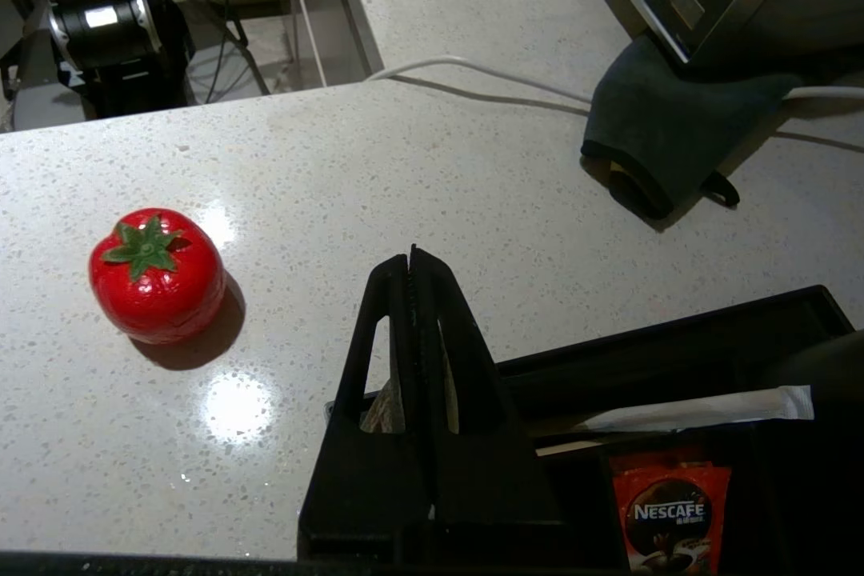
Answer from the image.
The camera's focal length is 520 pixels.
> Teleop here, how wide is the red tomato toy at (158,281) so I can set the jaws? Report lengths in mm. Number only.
76
